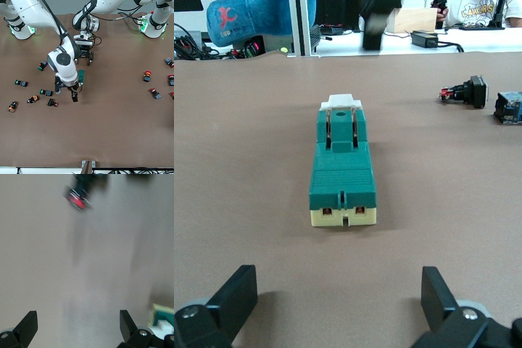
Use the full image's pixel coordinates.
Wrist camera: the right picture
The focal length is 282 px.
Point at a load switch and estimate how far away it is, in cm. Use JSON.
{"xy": [342, 174], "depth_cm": 19.3}
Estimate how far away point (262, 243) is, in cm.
18.0
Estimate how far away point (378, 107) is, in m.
0.40
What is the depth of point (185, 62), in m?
0.68
